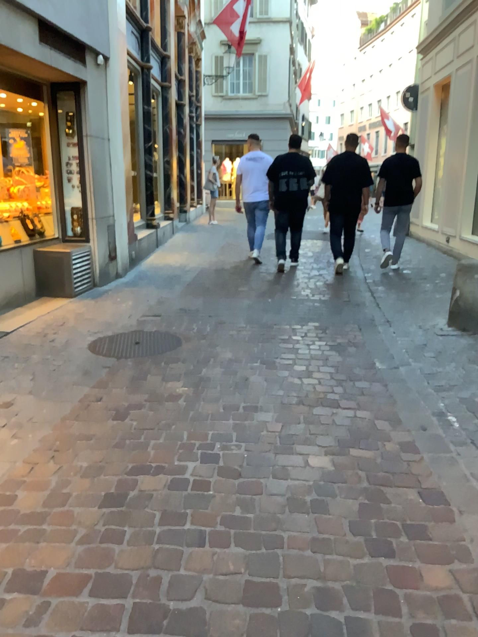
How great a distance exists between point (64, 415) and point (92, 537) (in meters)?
1.11

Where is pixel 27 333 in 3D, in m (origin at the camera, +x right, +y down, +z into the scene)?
(-1.70, 0.18, 4.32)

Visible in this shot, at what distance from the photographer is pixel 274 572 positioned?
170 centimetres

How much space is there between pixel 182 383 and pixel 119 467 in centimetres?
97

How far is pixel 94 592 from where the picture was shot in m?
1.62

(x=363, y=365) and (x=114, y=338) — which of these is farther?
(x=114, y=338)

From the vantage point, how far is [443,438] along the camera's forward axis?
2629 millimetres

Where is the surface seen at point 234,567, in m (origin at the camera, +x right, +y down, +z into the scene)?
(-0.01, 0.83, 1.73)

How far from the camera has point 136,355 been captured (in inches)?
148

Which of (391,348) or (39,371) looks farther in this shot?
(391,348)

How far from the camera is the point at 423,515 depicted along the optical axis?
6.67 ft

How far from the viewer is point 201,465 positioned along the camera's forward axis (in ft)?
7.65

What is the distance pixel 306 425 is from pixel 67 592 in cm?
142

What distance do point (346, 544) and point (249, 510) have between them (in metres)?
0.38

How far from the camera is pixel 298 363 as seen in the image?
3.58 metres

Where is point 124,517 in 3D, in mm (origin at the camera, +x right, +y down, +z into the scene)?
(-418, 759, 1966)

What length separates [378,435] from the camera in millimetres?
2643

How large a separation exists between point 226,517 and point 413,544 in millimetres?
666

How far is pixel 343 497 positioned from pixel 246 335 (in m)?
2.21

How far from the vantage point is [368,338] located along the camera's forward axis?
420cm
